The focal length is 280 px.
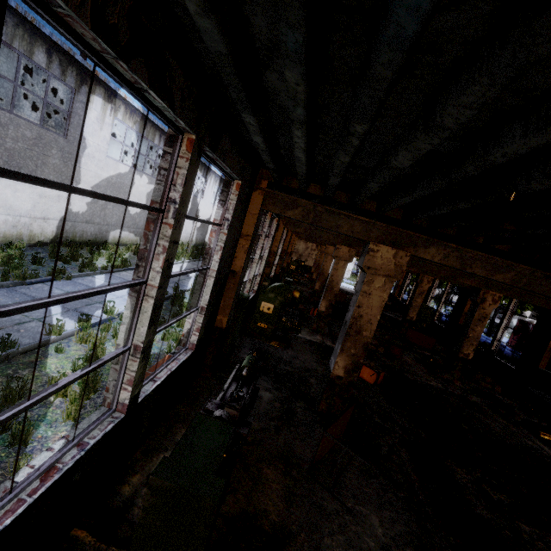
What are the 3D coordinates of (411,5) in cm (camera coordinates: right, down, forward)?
(55, -109, 111)

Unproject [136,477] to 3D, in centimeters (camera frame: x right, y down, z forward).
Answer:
(-179, 260, 355)

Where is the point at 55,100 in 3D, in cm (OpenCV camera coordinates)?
(-1700, -1354, 2130)

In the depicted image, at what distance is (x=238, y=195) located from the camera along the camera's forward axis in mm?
4758

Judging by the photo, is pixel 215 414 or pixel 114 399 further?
pixel 114 399

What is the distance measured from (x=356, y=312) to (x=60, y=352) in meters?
6.14

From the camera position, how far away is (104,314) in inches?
305

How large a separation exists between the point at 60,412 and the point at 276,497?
138 inches

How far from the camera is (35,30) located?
9.73 meters

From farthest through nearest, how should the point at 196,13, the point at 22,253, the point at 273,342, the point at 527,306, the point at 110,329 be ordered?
the point at 527,306, the point at 22,253, the point at 273,342, the point at 110,329, the point at 196,13

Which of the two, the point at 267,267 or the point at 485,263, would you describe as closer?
the point at 485,263

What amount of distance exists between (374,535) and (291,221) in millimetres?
9775

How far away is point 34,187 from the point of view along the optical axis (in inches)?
448

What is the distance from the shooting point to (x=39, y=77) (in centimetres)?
1299

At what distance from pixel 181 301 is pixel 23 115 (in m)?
28.5

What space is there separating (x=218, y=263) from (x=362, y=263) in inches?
114

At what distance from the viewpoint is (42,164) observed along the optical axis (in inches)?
449

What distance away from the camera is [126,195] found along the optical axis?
16859 mm

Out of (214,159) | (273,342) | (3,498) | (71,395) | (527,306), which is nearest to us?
(3,498)

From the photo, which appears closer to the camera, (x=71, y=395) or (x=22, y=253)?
(x=71, y=395)

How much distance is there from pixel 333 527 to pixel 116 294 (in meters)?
9.17

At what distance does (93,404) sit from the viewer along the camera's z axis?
182 inches

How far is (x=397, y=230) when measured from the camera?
5434mm
